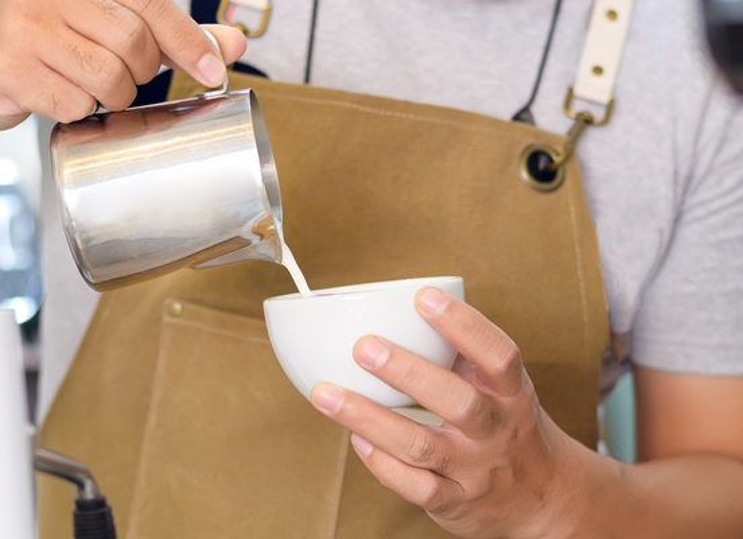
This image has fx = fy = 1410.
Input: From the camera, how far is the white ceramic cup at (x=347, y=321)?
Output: 67.6 cm
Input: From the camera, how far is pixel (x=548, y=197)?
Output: 91.6 cm
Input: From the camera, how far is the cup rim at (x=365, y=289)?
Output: 74.3 cm
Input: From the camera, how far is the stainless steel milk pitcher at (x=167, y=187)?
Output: 69.6 cm
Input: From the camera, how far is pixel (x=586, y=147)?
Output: 92.7 cm
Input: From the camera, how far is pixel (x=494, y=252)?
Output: 90.9 cm
